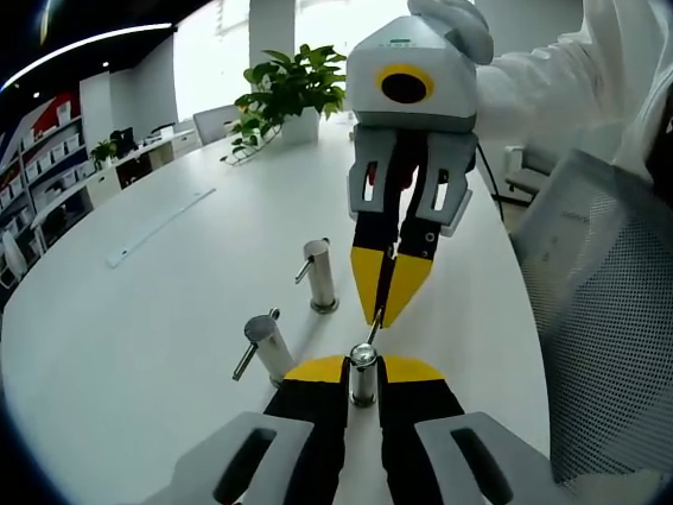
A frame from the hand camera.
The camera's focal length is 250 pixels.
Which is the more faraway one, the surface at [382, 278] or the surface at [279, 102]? the surface at [279, 102]
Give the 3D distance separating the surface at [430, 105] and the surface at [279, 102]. 74.0 cm
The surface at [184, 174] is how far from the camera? 67.5 cm
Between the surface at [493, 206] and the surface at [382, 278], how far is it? 34.5 cm
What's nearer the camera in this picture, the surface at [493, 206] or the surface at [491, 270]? the surface at [491, 270]
